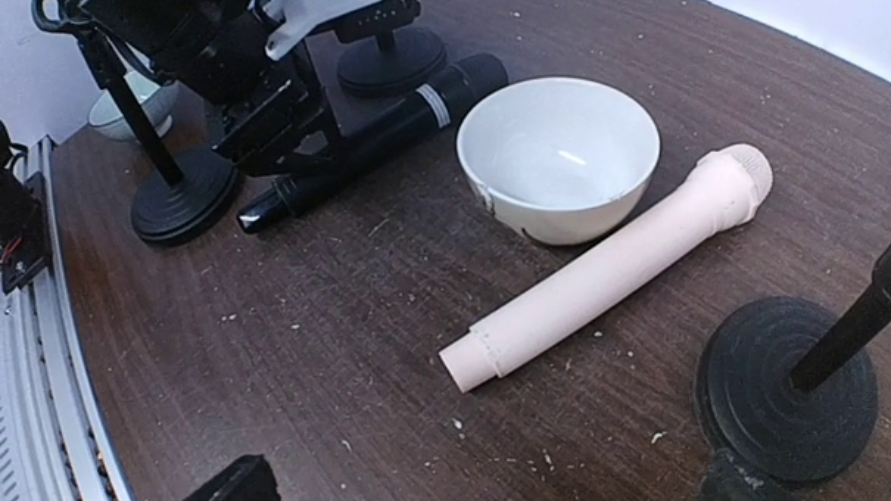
Suppose the lens faces south horizontally: is the cream microphone at pixel (x=722, y=195) more to the east or west of the image centre?

west

If the cream microphone at pixel (x=722, y=195) drifted to the right in the image and the black microphone at pixel (x=439, y=103) didn't move, would the two get closer horizontally?

no

